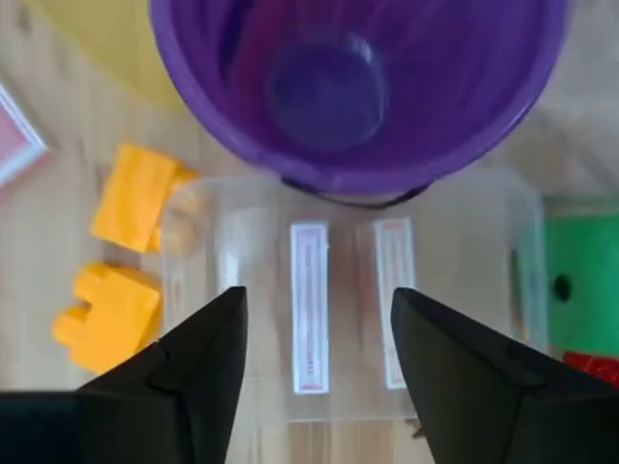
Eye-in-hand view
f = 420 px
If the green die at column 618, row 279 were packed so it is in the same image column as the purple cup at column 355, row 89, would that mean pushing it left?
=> yes
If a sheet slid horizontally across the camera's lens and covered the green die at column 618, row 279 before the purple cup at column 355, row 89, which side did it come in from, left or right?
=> right
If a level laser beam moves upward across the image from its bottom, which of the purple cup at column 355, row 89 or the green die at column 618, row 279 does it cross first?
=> the green die
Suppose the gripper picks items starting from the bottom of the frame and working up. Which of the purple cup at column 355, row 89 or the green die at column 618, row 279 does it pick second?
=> the purple cup
